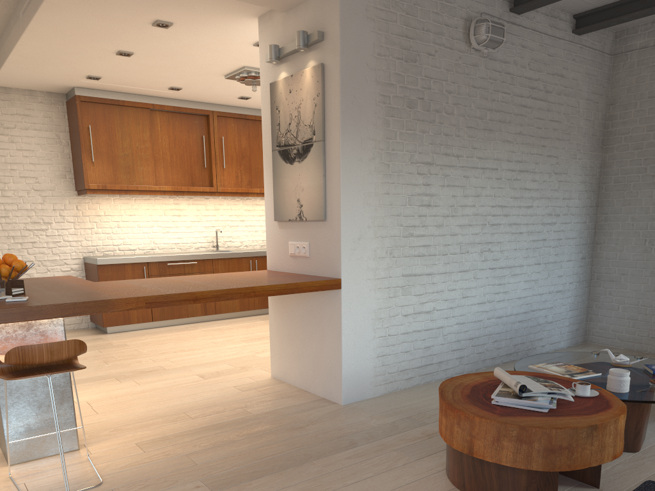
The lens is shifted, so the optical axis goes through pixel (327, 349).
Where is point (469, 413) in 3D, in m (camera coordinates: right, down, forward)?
(0.65, 0.29, 2.53)

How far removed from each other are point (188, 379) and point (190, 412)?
88cm

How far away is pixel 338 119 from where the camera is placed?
3630 millimetres

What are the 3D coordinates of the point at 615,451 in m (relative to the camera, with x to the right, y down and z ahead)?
(1.29, 0.46, 2.49)

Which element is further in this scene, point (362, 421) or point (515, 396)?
point (362, 421)

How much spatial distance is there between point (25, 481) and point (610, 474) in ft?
10.0

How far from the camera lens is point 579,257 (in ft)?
18.4

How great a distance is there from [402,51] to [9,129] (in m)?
4.82

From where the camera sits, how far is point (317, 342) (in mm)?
4187

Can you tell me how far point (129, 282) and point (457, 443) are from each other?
241cm

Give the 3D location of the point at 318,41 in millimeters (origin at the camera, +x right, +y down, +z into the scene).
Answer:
(-61, -2018, 3651)

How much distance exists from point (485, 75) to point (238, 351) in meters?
3.37

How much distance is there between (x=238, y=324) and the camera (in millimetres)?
7331

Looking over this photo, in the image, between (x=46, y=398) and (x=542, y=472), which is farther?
(x=46, y=398)

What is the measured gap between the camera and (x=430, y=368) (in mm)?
4561

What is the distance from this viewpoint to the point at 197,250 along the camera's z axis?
25.9 feet

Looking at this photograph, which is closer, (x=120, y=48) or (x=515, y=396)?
(x=515, y=396)

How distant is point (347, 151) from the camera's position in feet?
12.1

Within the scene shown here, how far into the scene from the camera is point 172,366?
521 cm

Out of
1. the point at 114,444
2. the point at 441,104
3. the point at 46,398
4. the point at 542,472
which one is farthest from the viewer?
the point at 441,104

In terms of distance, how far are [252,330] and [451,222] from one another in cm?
322

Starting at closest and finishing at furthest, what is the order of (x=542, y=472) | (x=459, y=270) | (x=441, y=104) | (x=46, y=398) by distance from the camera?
(x=542, y=472), (x=46, y=398), (x=441, y=104), (x=459, y=270)

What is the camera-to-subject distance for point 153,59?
5256 mm
